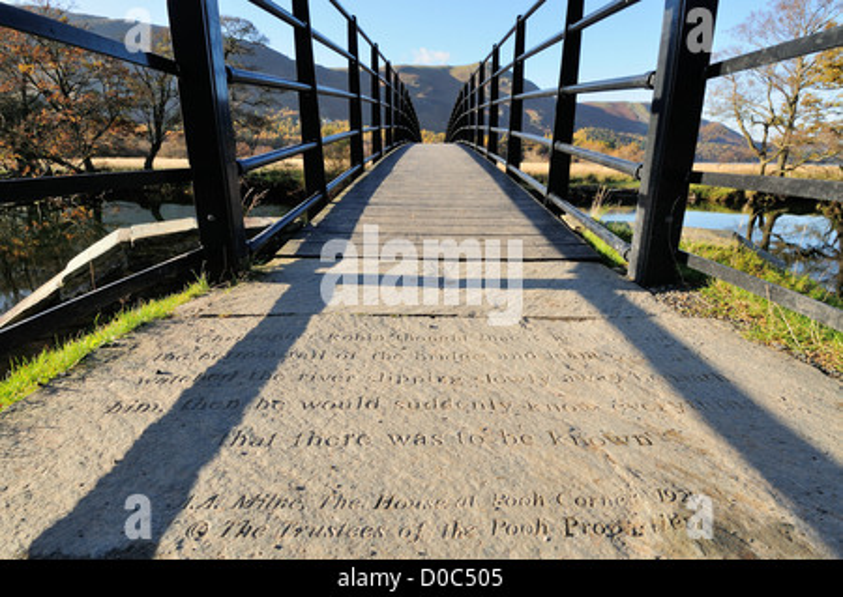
[request] What is the length of the vertical railing baluster at [356, 96] at its widest or tallest, whichever is longer?
[reply] roughly 1.13 m
[request] How far away from the viewer does the vertical railing baluster at [356, 96] sit?
[reply] roughly 4.22 m
[request] How long is the bridge support post at [516, 92] from one end to the other?
[reply] roughly 1.17 m
[request] Estimate the distance between the camera and the bridge support post at [516, 92].
[reply] roughly 4.55 m
